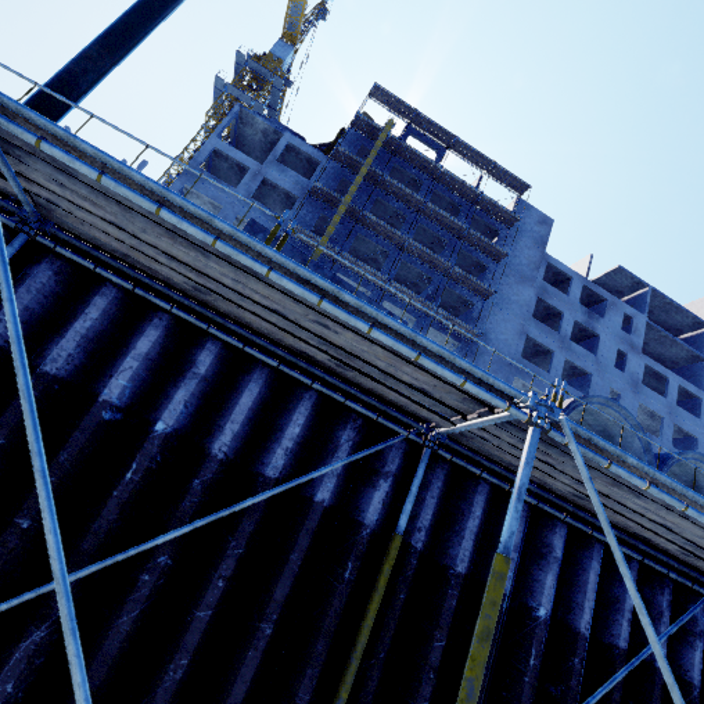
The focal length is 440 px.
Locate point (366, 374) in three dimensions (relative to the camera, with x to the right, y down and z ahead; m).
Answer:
(0.12, 0.20, 3.82)

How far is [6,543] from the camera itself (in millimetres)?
3153

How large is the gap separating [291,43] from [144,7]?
5737cm

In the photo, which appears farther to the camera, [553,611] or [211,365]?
[553,611]

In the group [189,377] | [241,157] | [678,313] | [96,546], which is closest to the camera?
[96,546]

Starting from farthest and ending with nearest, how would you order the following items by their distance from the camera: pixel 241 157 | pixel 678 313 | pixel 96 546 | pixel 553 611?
pixel 678 313
pixel 241 157
pixel 553 611
pixel 96 546

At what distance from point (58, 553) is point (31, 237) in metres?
2.92

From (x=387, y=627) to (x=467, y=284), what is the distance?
109 ft

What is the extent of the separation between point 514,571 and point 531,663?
30.4 inches

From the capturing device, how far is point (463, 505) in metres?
4.44

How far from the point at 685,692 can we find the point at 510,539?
4.04m

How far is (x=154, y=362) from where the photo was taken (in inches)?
154

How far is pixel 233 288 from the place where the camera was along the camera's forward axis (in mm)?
3463

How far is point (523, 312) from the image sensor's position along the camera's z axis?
36.9 meters

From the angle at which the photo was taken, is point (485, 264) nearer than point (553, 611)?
No

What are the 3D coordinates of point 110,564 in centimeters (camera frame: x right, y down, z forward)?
(-179, 158, 327)

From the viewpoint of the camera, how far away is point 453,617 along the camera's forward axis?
4.07 m

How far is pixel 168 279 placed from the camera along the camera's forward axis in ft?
12.4

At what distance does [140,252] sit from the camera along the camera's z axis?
3498 millimetres

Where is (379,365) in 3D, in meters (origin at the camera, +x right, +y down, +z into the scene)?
(0.22, 0.11, 3.60)

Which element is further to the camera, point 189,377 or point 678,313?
point 678,313

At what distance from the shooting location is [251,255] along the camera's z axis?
112 inches

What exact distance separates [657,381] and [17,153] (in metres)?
50.3
